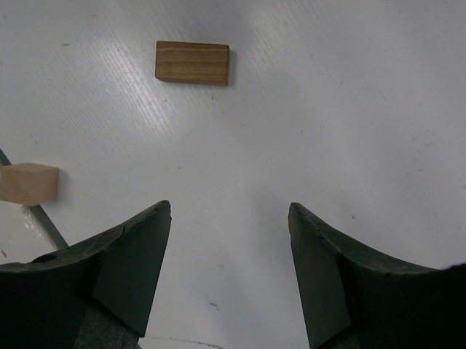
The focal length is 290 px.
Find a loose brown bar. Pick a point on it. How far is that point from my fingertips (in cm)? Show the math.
Where the fingertips would meet: at (228, 208), depth ~ 14.9 cm
Loose brown bar: at (193, 62), depth ~ 23.1 cm
Forward = object depth - fingertip depth = 23.1 - 14.9 = 8.2 cm
Right of the fingertips ~ -3.2 cm
Down from the fingertips ~ -10.8 cm
Total distance = sqrt(forward**2 + right**2 + down**2) = sqrt(8.2**2 + (-3.2)**2 + (-10.8)**2) = 13.9 cm
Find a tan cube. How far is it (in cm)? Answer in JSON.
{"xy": [29, 182], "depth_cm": 23.9}
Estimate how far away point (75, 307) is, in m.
0.07
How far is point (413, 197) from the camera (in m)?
0.25
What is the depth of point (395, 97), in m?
0.24
